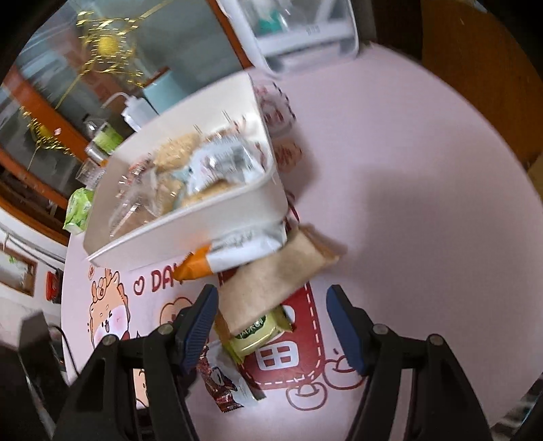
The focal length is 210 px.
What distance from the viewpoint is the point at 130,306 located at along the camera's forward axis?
251mm

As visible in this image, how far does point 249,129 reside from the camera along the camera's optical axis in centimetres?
30.8

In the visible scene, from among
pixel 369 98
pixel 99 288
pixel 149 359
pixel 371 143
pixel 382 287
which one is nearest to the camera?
pixel 149 359

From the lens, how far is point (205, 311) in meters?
0.094

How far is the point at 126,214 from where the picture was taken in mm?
220

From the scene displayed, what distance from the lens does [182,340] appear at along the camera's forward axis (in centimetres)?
7.0

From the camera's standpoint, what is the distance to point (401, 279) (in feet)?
0.542

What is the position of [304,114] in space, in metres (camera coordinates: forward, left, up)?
(0.288, -0.052, 0.188)

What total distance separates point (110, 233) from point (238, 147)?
0.688 feet

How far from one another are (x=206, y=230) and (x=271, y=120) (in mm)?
218

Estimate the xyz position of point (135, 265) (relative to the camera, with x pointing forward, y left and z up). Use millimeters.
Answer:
(253, 199, -46)

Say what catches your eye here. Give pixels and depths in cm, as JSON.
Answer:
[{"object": "green packet", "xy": [261, 334], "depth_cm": 17.0}, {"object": "orange-and-white packet", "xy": [217, 261], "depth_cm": 19.3}, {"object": "tan packet", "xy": [278, 285], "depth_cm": 17.3}]

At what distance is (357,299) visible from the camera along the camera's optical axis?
172 millimetres

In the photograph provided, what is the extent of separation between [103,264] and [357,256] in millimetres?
332

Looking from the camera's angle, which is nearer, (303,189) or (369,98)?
(303,189)

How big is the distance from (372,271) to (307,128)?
0.216 m

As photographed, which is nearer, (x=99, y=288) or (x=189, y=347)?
(x=189, y=347)

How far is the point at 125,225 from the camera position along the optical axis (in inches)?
8.77
